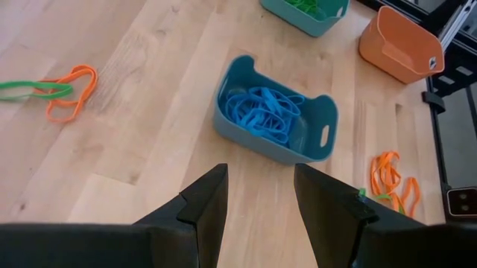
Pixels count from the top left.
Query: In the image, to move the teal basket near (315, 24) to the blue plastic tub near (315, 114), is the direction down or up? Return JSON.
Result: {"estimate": "down"}
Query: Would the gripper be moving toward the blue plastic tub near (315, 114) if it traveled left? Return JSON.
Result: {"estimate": false}
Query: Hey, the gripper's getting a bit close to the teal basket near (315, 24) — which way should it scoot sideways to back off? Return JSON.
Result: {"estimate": "left"}
